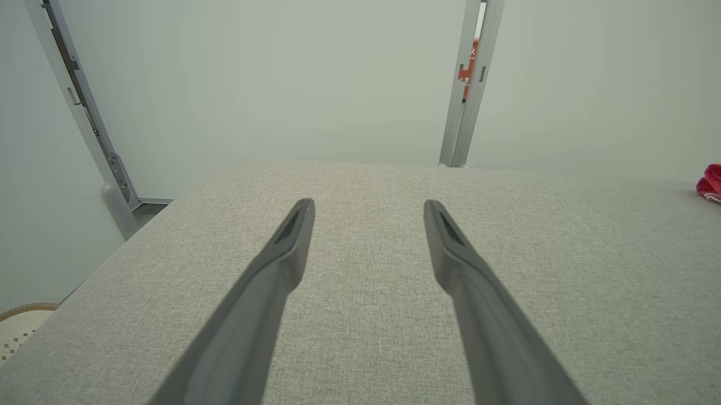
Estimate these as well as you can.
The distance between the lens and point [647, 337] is 0.20 metres.
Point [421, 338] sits 0.20 metres from the camera.
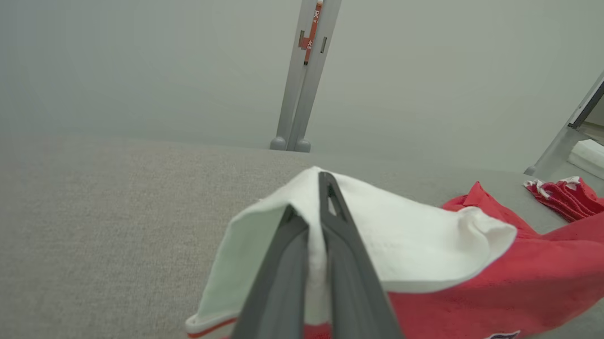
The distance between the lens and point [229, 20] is 0.55 metres.
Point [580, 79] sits 0.85 metres from the camera.
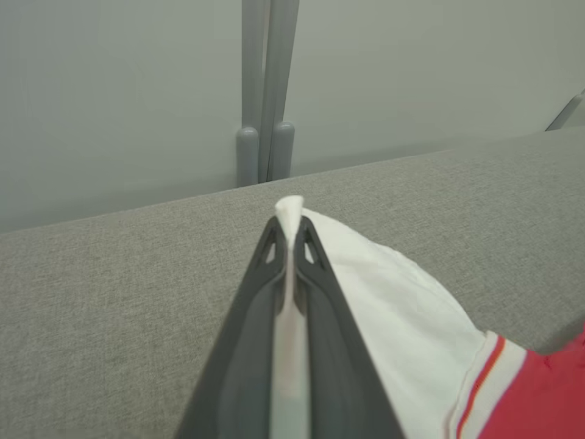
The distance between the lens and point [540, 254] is 0.23 metres.
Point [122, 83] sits 0.38 metres from the camera.
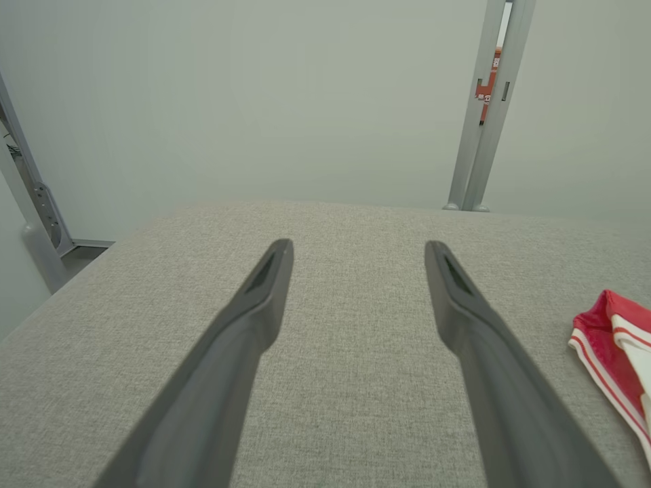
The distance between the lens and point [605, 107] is 0.59 metres.
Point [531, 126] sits 0.63 metres from the camera.
